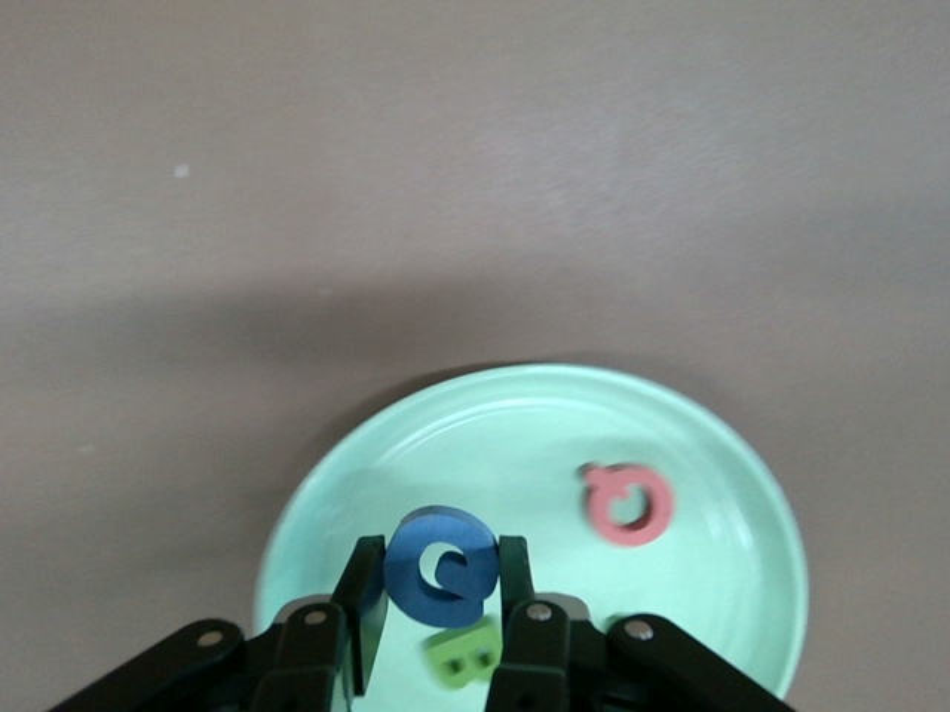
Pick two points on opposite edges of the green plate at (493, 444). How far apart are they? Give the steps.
Actual span ≈ 17.7 cm
Edge pixels: (304, 483), (801, 545)
Apparent span = √((801 - 304)² + (545 - 483)²) = 501 px
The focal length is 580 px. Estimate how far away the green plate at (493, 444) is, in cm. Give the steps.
Distance = focal length · actual span / apparent span = 580 · 17.7 / 501 = 20.5 cm
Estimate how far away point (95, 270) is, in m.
0.205
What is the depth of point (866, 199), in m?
0.207
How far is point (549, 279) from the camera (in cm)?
20.9
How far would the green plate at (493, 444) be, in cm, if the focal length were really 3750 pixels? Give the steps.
Distance = focal length · actual span / apparent span = 3750 · 17.7 / 501 = 132.5 cm
